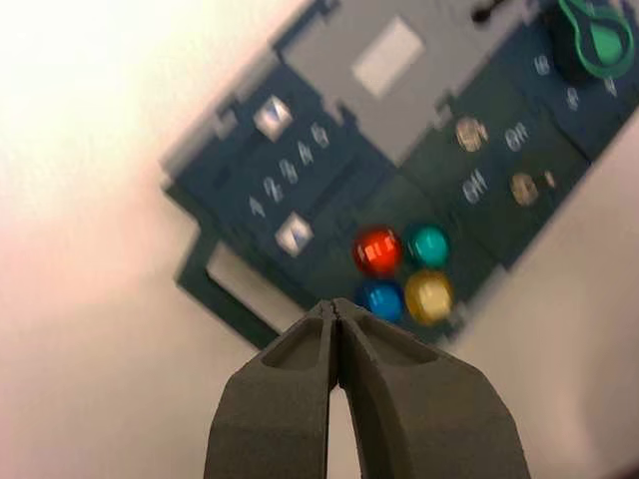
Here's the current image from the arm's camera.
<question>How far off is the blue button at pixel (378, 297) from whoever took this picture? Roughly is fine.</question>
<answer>0.27 m</answer>
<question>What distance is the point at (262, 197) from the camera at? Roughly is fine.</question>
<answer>0.26 m</answer>
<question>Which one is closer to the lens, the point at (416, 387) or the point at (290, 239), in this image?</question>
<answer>the point at (416, 387)</answer>
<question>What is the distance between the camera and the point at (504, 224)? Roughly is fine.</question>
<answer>0.30 m</answer>
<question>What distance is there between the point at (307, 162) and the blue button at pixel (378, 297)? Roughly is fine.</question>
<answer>0.10 m</answer>
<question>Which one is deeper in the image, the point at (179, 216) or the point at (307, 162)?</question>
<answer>the point at (179, 216)</answer>
